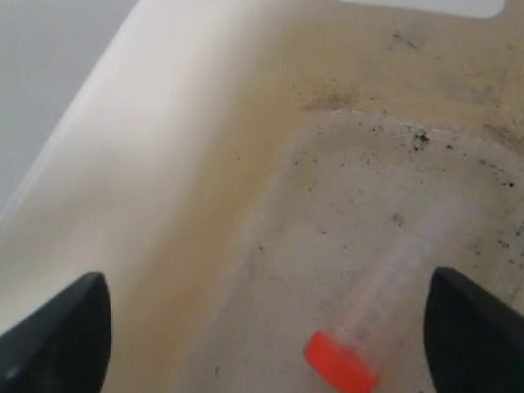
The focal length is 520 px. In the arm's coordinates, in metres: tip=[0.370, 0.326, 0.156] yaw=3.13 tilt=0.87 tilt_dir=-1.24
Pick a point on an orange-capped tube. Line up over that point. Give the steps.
Orange-capped tube: at (377, 306)
Spot straight below the gripper: (382, 365)
Gap right in the picture ≈ 0.000 m
Gap up in the picture ≈ 0.028 m
Picture right, in the arm's axes = (cos(yaw), sin(yaw)) = (cos(3.13), sin(3.13)) = (-1.000, 0.012)
Picture up, in the arm's axes = (-sin(yaw), cos(yaw)) = (-0.012, -1.000)
Move = gap right × picture right + gap up × picture up = 0.000 × (-1.000, 0.012) + 0.028 × (-0.012, -1.000) = (0.000, -0.028) m
Target = tip + move = (0.370, 0.326) + (0.000, -0.028) = (0.370, 0.298) m
Length of the move = √(0.000² + (-0.028)²) = 0.028 m
Lined up to begin with (within 0.02 m)? 0.028 ≥ 0.02, so no
